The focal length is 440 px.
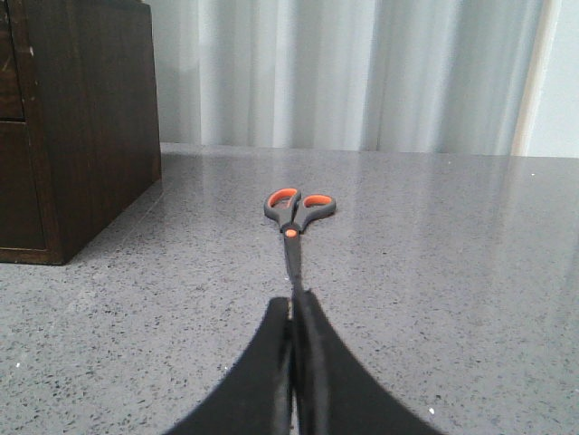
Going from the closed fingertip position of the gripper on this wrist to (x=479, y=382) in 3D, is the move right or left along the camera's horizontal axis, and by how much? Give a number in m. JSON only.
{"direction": "right", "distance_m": 0.105}

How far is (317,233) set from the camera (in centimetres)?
43.8

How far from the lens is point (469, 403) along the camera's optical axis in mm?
236

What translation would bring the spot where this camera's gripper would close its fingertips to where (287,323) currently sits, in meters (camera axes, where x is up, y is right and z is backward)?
(0.007, -0.003, 0.021)

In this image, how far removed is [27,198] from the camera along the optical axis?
0.332 metres

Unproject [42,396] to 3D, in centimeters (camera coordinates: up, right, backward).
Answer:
(-9.6, -12.5, -22.9)

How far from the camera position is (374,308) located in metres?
0.317

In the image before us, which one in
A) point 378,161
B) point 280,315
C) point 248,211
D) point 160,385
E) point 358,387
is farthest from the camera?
point 378,161

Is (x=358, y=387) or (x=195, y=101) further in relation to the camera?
(x=195, y=101)

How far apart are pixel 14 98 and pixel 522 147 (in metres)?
0.751

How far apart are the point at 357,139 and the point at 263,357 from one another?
0.720 m

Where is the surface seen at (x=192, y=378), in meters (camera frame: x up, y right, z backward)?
(-0.094, -0.052, -0.245)

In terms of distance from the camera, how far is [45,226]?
34.1cm

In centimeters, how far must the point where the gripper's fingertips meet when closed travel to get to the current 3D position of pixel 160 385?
15.4

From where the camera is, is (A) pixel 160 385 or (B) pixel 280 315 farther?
(A) pixel 160 385

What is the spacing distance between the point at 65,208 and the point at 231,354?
0.186 meters

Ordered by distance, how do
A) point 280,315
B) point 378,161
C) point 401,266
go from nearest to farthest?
point 280,315 < point 401,266 < point 378,161

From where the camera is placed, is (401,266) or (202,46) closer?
(401,266)

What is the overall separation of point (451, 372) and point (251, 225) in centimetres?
24.5

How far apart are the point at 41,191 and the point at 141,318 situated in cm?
12.6

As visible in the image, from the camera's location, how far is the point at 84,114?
371 millimetres

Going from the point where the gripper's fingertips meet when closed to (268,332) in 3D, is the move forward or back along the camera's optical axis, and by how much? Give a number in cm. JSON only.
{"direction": "back", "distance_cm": 2.5}

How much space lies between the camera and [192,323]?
0.954 ft

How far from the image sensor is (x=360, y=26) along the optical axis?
70.8 centimetres

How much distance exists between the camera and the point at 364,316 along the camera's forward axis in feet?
1.006

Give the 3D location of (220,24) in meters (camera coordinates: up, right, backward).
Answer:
(0.290, -0.105, -0.711)

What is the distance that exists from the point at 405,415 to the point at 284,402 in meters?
0.018
